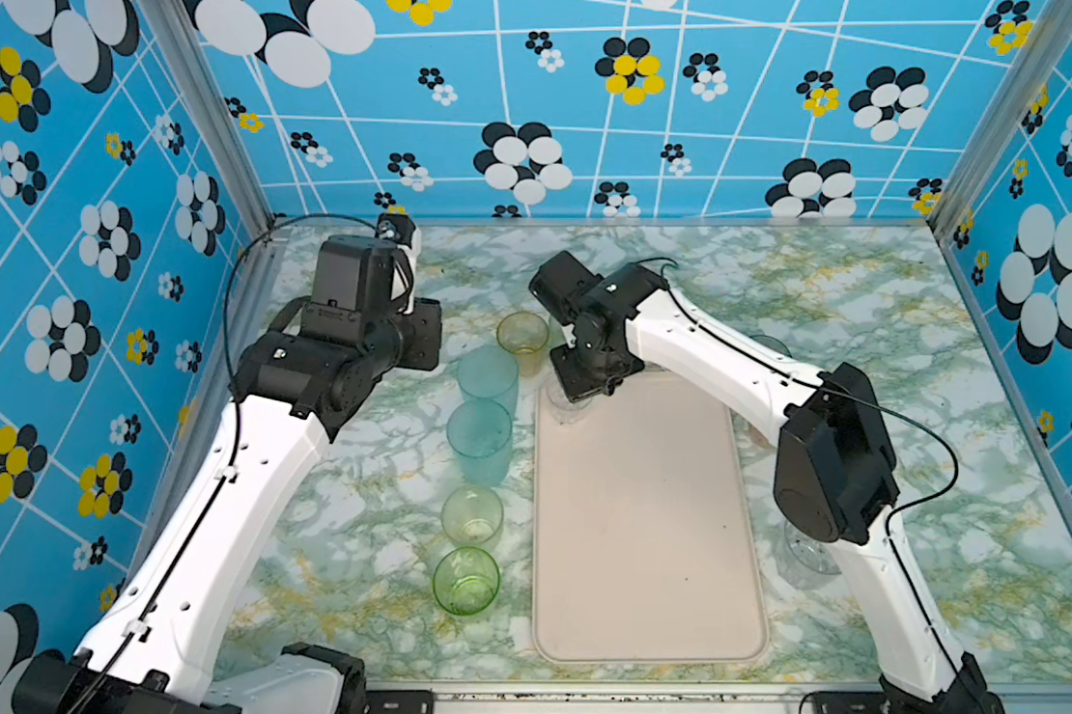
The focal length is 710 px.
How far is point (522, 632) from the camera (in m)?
0.816
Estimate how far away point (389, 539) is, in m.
0.887
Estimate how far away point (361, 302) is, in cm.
56.9
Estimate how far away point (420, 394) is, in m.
1.018
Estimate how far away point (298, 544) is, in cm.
88.7
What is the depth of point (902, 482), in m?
0.933
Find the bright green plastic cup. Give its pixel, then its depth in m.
(465, 581), 0.853 m
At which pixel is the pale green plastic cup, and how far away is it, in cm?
(470, 515), 89.7 cm
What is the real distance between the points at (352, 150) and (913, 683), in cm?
102.0
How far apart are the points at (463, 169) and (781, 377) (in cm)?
75.2
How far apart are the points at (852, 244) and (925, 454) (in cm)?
38.3
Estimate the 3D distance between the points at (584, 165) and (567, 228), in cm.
11.1
